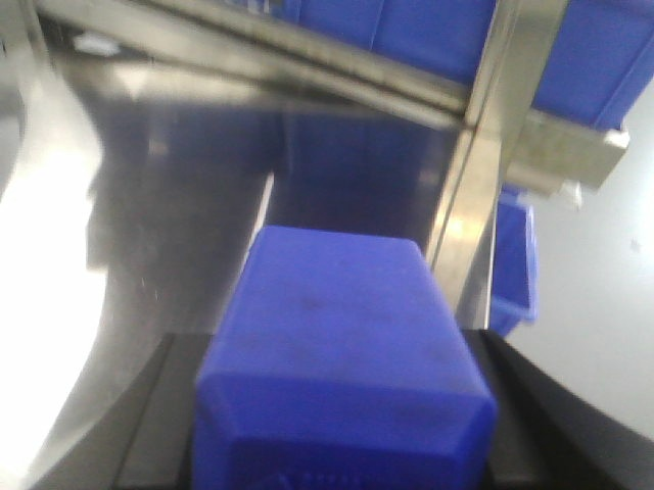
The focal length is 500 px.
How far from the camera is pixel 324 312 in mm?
87

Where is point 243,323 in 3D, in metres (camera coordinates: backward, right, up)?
(-0.083, -0.014, -0.015)

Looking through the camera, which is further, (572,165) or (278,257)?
(572,165)

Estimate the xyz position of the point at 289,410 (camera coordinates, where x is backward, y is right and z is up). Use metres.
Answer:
(-0.067, -0.005, -0.024)

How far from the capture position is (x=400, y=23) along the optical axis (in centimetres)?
60.3

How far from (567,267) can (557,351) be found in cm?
31.9

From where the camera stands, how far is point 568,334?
129.9 cm

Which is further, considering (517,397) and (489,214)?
(489,214)

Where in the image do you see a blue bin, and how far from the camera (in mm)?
[511,265], 1097 mm

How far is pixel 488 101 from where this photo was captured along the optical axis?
55.6cm

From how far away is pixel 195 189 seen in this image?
0.46m

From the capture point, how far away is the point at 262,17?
626 millimetres

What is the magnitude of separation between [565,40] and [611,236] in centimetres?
125.1

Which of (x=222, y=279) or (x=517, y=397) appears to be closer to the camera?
(x=517, y=397)

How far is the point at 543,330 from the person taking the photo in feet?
4.29

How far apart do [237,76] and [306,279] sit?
1.919 ft

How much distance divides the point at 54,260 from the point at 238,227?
0.14 metres

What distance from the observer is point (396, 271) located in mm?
104
